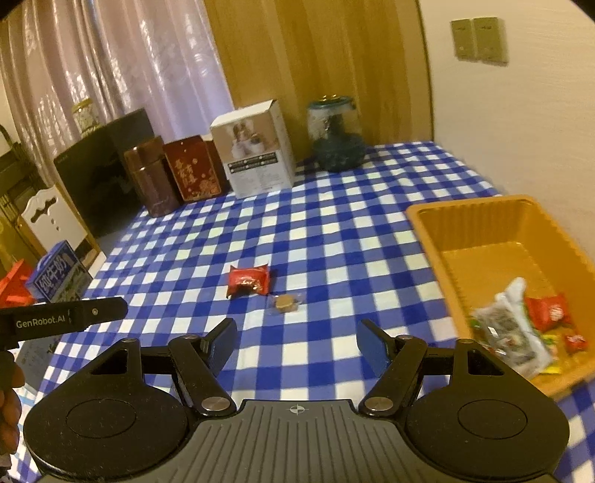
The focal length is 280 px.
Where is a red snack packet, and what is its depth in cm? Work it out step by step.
Position in the image: (255, 279)
Endpoints: (228, 282), (269, 280)
Size in pixels = √((269 − 228)² + (282 − 280)²) = 41 px
Real size ≈ 5.8 cm
Distance = focal length × real size / size in pixels = 280 × 5.8 / 41 = 39.6 cm
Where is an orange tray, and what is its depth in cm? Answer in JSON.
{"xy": [478, 243], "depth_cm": 33.6}
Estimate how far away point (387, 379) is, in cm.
6.7
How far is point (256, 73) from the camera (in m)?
0.555
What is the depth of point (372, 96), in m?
0.599
